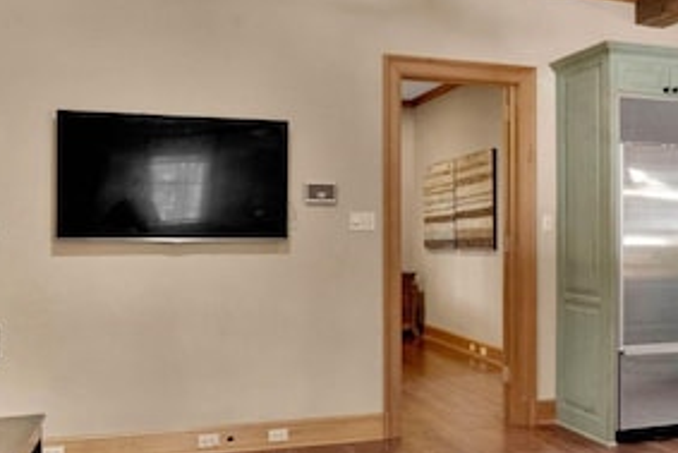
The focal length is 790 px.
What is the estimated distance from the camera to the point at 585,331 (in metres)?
4.75

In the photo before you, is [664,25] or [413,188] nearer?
[664,25]

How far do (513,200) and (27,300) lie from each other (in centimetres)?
287

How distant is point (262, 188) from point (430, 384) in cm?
257

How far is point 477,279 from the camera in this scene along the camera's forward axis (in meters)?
7.60

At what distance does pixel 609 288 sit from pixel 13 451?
3168 millimetres

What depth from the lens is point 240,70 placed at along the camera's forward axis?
461cm

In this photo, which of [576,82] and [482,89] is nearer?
[576,82]

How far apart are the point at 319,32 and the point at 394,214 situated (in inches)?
45.6

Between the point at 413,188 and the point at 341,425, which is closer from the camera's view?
the point at 341,425

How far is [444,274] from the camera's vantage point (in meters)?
8.50

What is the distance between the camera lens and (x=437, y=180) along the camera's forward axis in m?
8.62

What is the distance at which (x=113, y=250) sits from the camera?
4.48 meters

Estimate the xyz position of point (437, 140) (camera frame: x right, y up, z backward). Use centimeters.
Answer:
(111, 95, -870)

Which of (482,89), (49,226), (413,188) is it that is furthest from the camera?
(413,188)

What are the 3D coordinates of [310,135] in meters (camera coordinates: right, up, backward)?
(-0.15, 0.53, -4.70)

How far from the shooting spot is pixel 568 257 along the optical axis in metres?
4.96

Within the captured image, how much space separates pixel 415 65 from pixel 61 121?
2.01m

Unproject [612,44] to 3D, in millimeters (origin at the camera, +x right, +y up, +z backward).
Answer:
(1617, 1076, -4501)

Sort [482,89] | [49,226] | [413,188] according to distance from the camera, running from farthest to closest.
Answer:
1. [413,188]
2. [482,89]
3. [49,226]

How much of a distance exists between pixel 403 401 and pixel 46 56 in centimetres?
325

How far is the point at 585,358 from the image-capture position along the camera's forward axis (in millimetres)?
4724

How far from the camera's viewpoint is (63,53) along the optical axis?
14.5 ft
